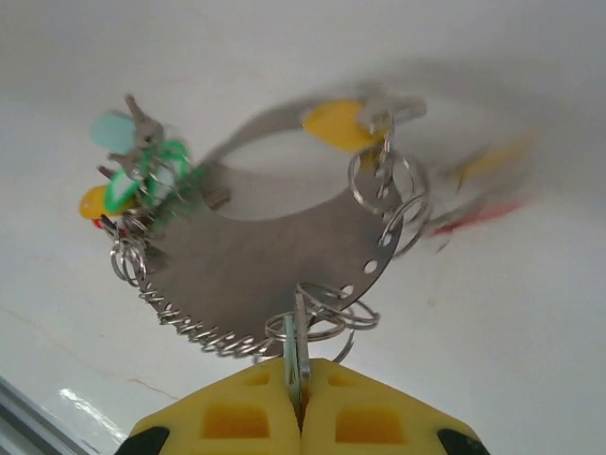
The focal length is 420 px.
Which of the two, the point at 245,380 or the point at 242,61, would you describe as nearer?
the point at 245,380

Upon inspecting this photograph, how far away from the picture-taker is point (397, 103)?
8.16 inches

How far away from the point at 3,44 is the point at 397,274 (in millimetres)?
335

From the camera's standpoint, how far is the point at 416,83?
0.669ft

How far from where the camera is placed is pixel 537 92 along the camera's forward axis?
18.5cm

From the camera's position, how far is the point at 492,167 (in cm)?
19.2

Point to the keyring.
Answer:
[266, 262]

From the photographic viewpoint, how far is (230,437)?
2.87 inches

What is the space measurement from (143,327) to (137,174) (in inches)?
3.89

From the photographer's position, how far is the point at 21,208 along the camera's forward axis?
31.0 centimetres

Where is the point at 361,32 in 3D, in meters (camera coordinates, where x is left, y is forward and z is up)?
(-0.030, 0.213, 0.098)

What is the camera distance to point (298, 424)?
0.067 meters

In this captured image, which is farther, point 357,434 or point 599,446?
point 599,446

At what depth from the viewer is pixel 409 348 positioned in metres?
0.208

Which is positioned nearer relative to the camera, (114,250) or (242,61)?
(242,61)

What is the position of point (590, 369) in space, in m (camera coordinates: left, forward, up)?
(-0.123, 0.180, -0.061)

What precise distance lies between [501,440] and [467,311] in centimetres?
6.1

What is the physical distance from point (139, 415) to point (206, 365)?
6.6 centimetres
